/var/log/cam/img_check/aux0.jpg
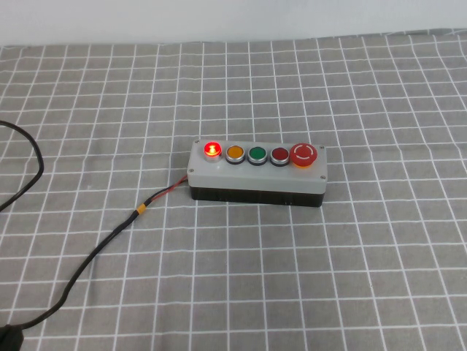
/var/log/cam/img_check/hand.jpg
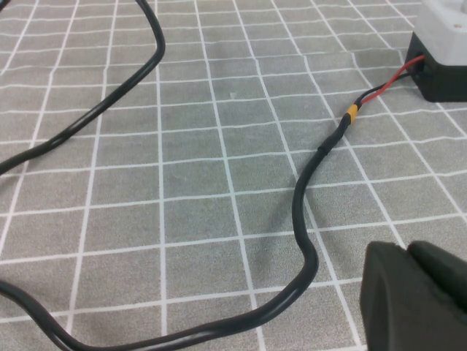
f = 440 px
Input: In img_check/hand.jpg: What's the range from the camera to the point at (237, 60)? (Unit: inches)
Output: 17.3 inches
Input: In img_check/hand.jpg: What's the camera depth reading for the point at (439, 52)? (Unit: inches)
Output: 14.0 inches
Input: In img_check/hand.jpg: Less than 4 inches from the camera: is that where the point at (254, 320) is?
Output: No
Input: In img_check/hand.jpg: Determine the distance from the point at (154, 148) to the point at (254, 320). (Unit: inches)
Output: 7.0 inches
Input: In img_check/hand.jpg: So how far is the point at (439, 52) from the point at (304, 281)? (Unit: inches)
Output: 9.4 inches
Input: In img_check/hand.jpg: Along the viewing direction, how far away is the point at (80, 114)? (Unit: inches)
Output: 14.9 inches
